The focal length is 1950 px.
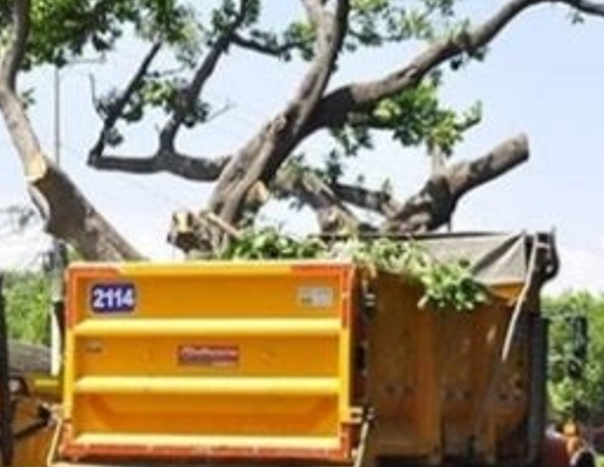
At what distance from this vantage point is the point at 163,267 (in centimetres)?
1426

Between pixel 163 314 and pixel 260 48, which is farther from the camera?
pixel 260 48

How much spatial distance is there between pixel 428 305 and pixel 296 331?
124 cm

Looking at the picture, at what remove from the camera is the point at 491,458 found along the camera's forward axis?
16206 millimetres

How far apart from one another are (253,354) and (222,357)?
26 centimetres

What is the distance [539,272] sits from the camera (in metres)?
16.5

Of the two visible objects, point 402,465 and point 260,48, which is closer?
point 402,465

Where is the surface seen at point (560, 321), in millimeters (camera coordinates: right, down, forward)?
(2469, 845, 18770)

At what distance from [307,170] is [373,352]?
9787 millimetres

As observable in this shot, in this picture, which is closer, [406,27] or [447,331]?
[447,331]

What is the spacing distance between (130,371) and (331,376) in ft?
5.36

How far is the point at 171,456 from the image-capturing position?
1417cm

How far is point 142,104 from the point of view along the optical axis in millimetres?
23021

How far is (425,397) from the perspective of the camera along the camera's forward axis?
14.5 metres

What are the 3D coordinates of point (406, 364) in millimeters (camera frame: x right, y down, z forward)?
(769, 961, 14373)

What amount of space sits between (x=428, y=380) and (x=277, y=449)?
140cm

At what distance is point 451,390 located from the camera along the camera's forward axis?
1504 centimetres

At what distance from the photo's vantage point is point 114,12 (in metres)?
21.8

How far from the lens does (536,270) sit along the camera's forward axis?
16493 millimetres

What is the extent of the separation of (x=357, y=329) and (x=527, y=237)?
10.9ft

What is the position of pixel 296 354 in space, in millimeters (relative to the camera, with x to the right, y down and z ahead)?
(-42, 858, 13796)
